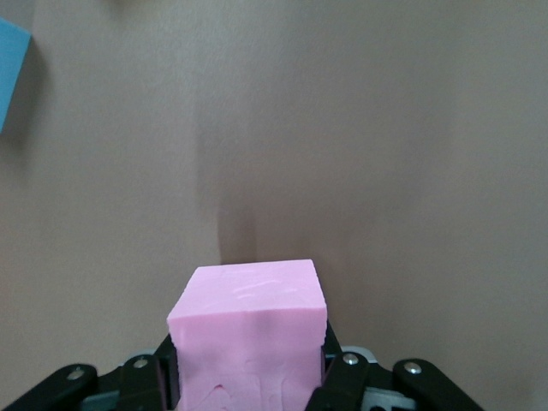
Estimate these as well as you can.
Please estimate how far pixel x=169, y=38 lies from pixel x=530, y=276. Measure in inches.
~10.4 inches.

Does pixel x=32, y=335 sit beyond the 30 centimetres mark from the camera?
No.

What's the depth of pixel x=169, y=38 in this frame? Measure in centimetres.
~18.5 centimetres.

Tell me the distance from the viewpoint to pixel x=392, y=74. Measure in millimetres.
~189 millimetres.

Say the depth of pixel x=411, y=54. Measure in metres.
~0.187 metres.

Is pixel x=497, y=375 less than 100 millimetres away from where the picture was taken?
No.

